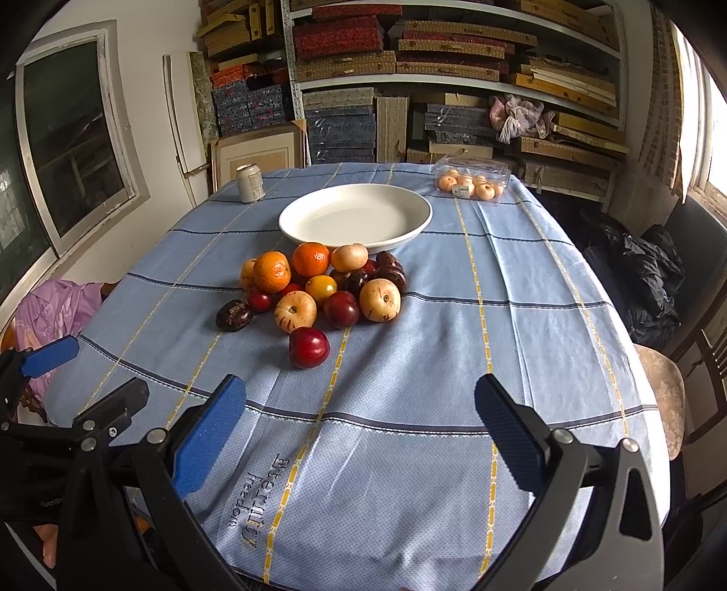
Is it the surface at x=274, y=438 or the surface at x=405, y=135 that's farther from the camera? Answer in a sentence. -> Depth comparison of the surface at x=274, y=438 and the surface at x=405, y=135: the farther is the surface at x=405, y=135.
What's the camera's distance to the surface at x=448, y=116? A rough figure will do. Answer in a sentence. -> The distance from the camera to the surface at x=448, y=116 is 117 cm.
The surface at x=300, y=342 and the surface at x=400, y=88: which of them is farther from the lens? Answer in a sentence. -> Of the surface at x=300, y=342 and the surface at x=400, y=88, the more distant from the viewpoint is the surface at x=400, y=88.
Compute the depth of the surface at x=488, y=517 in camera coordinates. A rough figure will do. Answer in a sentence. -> The surface at x=488, y=517 is at a depth of 14 cm.
